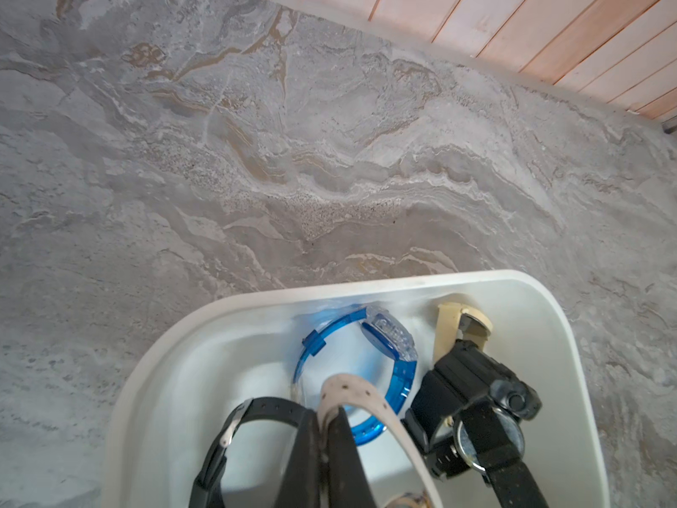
How far does the camera sit from the surface at x=586, y=121? A rough figure will do. roughly 14in
If I'm looking through this camera, how far away is the surface at x=278, y=79? A rough figure will do. roughly 8in
Can you estimate how far the surface at x=190, y=214 is from the surface at x=235, y=27? A rough figure will do. roughly 5in
closest to cam between the surface at x=553, y=187 and the surface at x=190, y=214? the surface at x=190, y=214
the depth at the surface at x=557, y=92? A rough figure will do. roughly 14in
